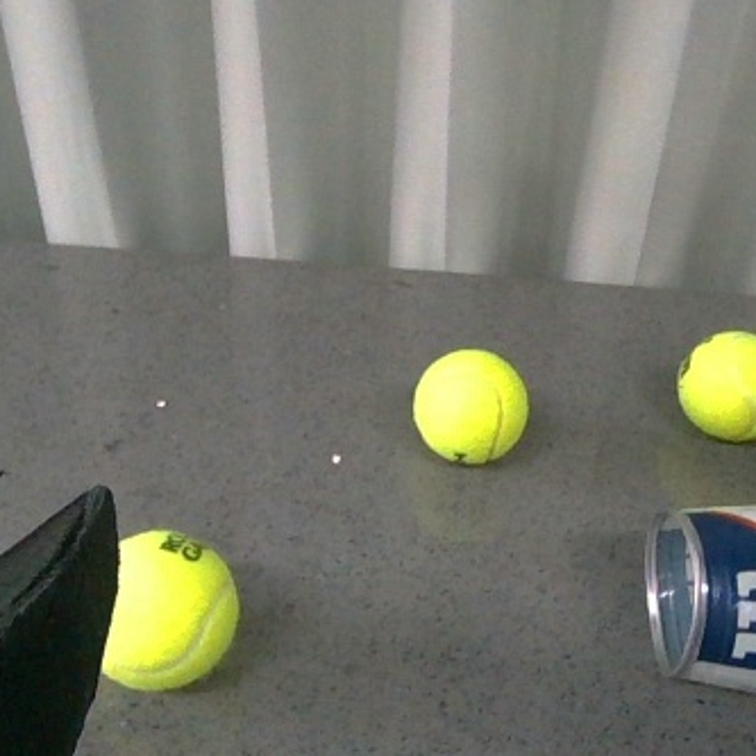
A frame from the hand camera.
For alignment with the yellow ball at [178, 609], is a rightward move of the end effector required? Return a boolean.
false
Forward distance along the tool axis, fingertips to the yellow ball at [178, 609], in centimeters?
18.4 centimeters
